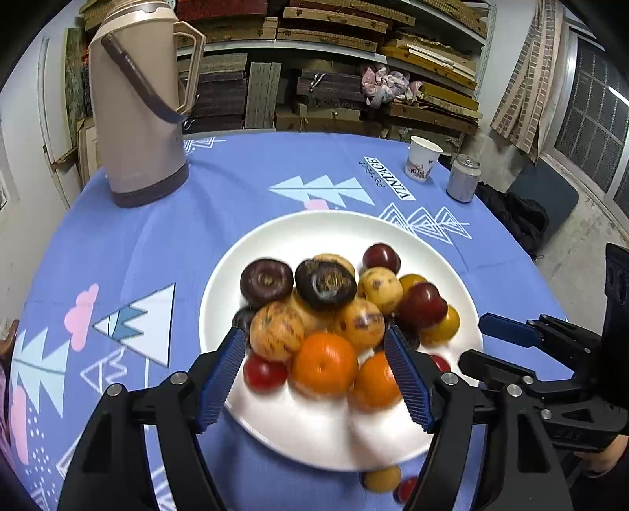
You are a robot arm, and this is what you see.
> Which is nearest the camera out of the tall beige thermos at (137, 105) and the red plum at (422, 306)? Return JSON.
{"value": "red plum"}
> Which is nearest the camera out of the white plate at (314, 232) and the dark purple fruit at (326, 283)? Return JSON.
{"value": "dark purple fruit"}
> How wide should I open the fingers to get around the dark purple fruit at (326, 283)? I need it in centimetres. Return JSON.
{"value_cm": 4.2}
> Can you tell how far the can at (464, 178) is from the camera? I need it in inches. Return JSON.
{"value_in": 15.7}
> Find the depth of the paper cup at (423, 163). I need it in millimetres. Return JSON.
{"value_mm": 435}
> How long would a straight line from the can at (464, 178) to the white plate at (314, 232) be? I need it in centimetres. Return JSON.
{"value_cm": 35.6}
